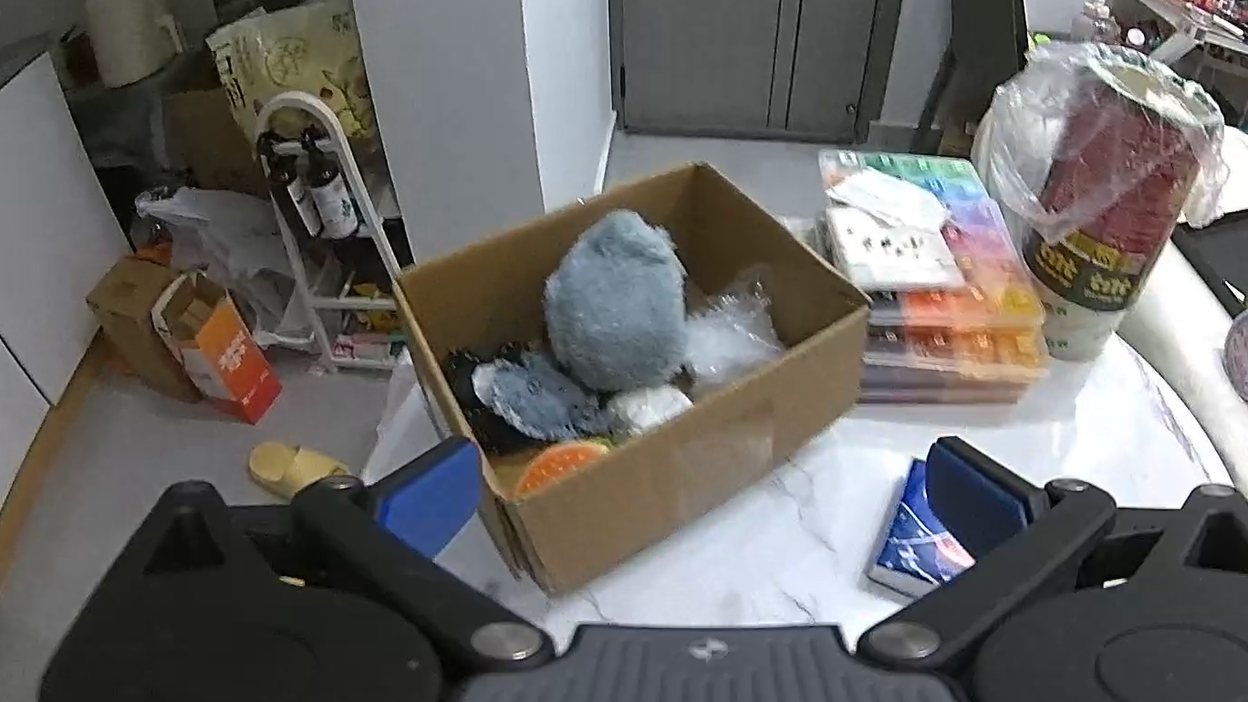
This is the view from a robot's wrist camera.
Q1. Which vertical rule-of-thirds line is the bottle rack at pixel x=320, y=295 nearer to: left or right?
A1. Left.

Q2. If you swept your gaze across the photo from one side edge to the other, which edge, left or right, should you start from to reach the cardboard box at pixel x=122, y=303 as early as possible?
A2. Left.

